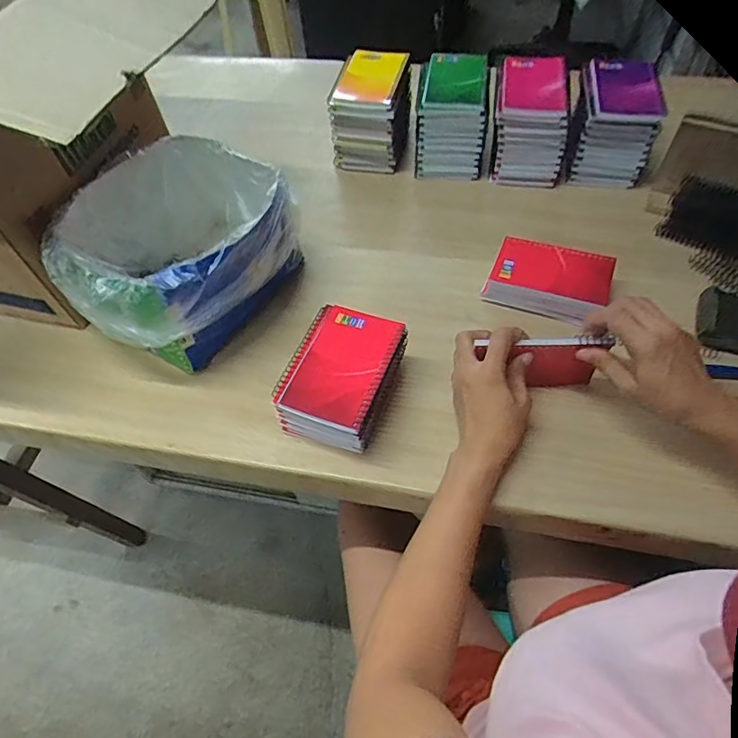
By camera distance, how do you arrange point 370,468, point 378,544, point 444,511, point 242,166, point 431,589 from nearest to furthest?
1. point 431,589
2. point 444,511
3. point 370,468
4. point 242,166
5. point 378,544

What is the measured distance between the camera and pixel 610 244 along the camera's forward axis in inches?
29.37

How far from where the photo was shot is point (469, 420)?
0.502 meters

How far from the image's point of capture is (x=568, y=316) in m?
0.636

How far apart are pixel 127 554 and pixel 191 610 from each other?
0.253 meters

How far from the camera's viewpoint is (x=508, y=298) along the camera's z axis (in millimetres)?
652

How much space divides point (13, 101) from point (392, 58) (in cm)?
56.8

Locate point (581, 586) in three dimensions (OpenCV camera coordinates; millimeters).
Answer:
(259, 264, 626)

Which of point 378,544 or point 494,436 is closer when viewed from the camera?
point 494,436

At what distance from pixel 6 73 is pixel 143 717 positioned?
4.663 feet

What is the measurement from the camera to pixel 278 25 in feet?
7.545

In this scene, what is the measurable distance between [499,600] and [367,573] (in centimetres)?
45.8

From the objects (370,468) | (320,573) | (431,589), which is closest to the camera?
(431,589)

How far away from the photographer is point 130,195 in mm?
665

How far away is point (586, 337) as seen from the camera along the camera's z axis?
0.514 m

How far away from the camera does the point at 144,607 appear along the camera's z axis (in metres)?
1.401

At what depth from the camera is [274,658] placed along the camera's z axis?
1296 mm

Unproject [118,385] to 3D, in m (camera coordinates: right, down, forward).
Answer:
(-0.302, 0.020, 0.621)

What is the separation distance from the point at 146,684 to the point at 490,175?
1.442 metres

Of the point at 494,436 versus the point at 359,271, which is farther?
the point at 359,271

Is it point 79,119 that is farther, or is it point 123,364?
point 123,364

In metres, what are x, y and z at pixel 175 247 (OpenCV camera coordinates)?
(-0.273, -0.171, 0.728)

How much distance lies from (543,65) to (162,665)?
5.143 ft
